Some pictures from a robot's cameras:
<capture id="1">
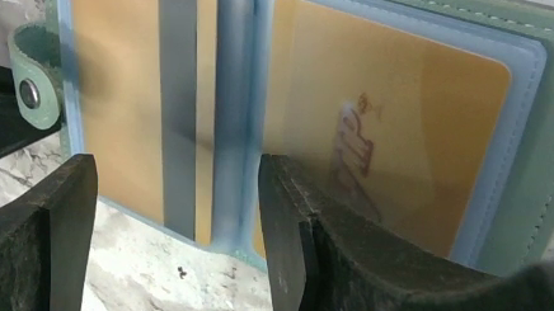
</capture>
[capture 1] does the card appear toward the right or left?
left

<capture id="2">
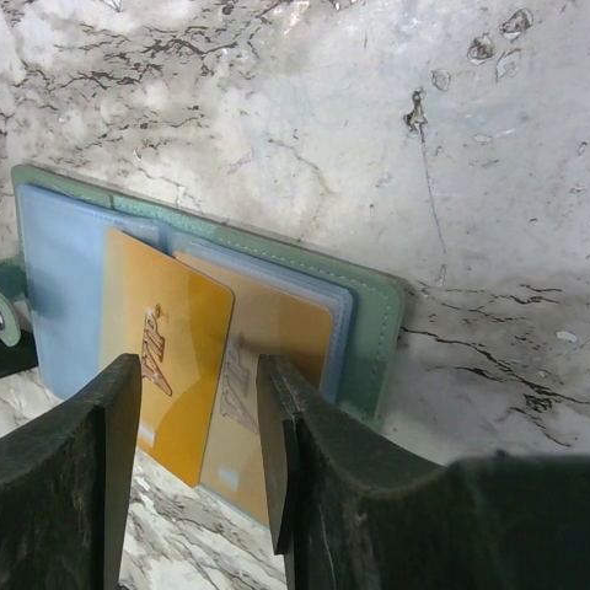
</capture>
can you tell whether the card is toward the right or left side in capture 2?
left

